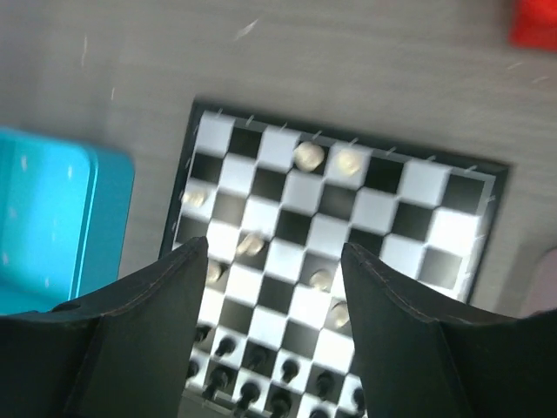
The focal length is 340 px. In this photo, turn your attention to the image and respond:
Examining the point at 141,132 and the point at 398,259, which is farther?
the point at 141,132

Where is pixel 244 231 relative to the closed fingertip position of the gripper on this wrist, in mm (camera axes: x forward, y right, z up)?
(164, -29, -3)

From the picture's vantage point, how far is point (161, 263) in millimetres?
112

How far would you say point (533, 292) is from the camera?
0.268 m

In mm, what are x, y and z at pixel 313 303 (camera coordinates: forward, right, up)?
(299, 30, -83)

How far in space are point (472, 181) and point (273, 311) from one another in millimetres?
199

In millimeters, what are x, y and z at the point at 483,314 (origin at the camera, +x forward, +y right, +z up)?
(70, 42, -22)

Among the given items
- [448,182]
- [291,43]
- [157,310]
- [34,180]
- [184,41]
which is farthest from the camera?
[34,180]

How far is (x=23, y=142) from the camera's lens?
39.3 cm

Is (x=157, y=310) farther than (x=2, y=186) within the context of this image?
No

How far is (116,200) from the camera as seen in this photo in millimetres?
340

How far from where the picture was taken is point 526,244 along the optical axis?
27.3cm

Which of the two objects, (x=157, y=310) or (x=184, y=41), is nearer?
(x=157, y=310)

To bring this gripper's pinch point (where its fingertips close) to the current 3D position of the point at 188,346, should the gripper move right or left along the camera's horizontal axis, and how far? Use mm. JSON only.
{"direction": "left", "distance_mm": 29}

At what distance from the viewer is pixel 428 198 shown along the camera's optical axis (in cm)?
27.4

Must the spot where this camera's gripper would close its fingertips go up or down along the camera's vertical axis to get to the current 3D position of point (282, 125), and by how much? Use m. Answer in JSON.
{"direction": "up", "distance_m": 0.091}

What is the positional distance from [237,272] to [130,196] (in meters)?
0.146

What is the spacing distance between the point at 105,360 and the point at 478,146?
11.93 inches

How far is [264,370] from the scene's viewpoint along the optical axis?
12.32 inches

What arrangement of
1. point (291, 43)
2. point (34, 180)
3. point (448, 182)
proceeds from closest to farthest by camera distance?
1. point (448, 182)
2. point (291, 43)
3. point (34, 180)

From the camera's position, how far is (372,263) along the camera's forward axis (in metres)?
0.113

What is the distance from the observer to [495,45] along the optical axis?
27.4 cm

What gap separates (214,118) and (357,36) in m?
0.148

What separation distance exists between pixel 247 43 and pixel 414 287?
30.2cm

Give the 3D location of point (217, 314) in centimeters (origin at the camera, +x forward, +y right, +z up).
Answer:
(32.3, -5.9, -10.1)

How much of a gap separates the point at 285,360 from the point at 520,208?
0.237 m

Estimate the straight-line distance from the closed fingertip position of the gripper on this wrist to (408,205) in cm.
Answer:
16.9
